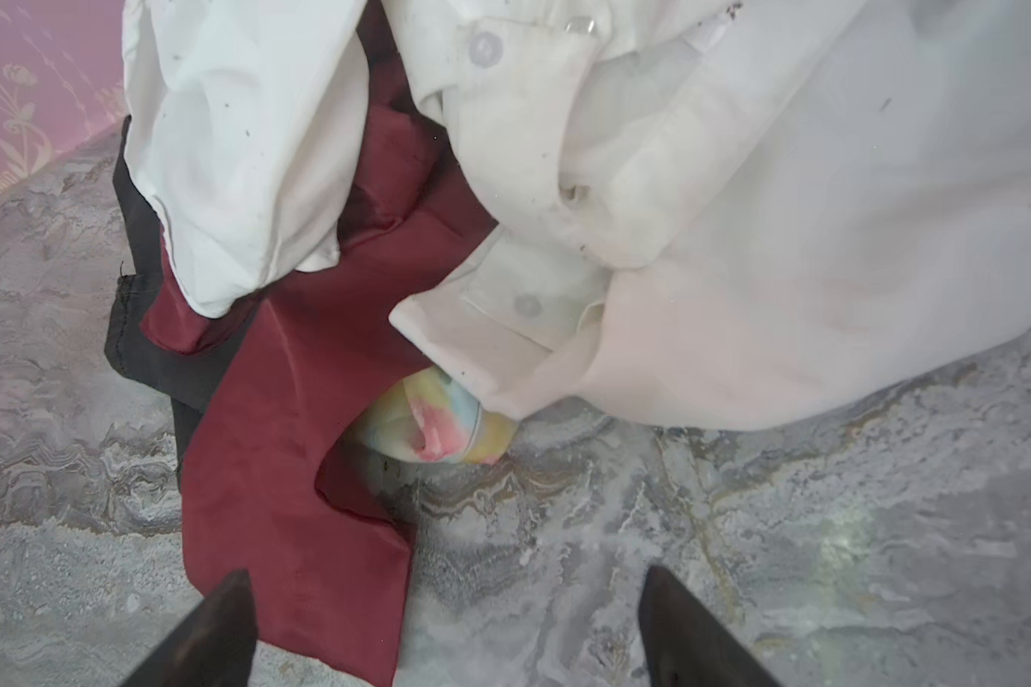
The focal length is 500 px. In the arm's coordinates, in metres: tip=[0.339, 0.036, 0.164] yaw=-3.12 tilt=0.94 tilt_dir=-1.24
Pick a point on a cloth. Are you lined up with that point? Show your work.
Cloth: at (432, 427)
Spot straight below the gripper: (568, 562)
Error right in the image ≈ -0.044 m
Error up in the image ≈ 0.050 m
Image right, in the arm's axes = (cos(yaw), sin(yaw)) = (cos(-3.12), sin(-3.12)) = (-1.000, -0.022)
Image up, in the arm's axes = (-sin(yaw), cos(yaw)) = (0.022, -1.000)
Move = error right * image right + error up * image up = -0.044 * (-1.000, -0.022) + 0.050 * (0.022, -1.000) = (0.045, -0.049) m
New position = tip + move = (0.339, 0.036) + (0.045, -0.049) = (0.384, -0.013) m
Length of the move = sqrt(0.045^2 + (-0.049)^2) = 0.067 m
Lined up (within 0.02 m)? 0.067 >= 0.02, so no
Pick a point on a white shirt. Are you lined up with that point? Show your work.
White shirt: at (731, 143)
Spot straight below the gripper: (568, 562)
Error right in the image ≈ 0.086 m
Error up in the image ≈ 0.136 m
Image right, in the arm's axes = (cos(yaw), sin(yaw)) = (cos(-3.12), sin(-3.12)) = (-1.000, -0.022)
Image up, in the arm's axes = (-sin(yaw), cos(yaw)) = (0.022, -1.000)
Move = error right * image right + error up * image up = 0.086 * (-1.000, -0.022) + 0.136 * (0.022, -1.000) = (-0.083, -0.138) m
New position = tip + move = (0.339, 0.036) + (-0.083, -0.138) = (0.256, -0.102) m
Length of the move = sqrt((-0.083)^2 + (-0.138)^2) = 0.161 m
Lined up (within 0.02 m)? 0.161 >= 0.02, so no
